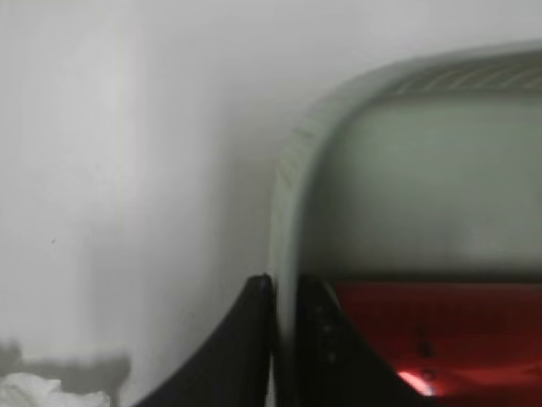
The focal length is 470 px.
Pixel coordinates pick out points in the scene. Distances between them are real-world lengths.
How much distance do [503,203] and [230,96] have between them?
0.11 meters

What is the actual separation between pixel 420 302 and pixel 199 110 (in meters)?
0.10

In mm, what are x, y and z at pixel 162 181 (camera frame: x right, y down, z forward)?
(-41, -8, 178)

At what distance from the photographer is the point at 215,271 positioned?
18.7 cm

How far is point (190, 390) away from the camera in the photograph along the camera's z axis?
0.07 m

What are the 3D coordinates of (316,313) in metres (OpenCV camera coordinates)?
(0.009, 0.022, 0.097)

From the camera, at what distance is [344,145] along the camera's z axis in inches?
6.47

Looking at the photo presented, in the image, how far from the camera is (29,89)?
6.51 inches

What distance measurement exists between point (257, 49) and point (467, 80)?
7.7cm

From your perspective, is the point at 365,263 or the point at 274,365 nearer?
the point at 274,365

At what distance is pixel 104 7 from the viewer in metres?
0.17

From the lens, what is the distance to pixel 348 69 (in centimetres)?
18.2

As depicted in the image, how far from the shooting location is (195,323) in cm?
18.9

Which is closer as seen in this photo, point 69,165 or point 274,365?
point 274,365

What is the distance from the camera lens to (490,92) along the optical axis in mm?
169

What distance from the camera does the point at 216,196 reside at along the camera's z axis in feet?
0.60

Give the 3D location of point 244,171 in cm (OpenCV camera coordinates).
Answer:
(-1.0, -1.2, 18.2)

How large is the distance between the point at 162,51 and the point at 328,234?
8.9 cm

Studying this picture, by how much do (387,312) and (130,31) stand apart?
0.419 ft
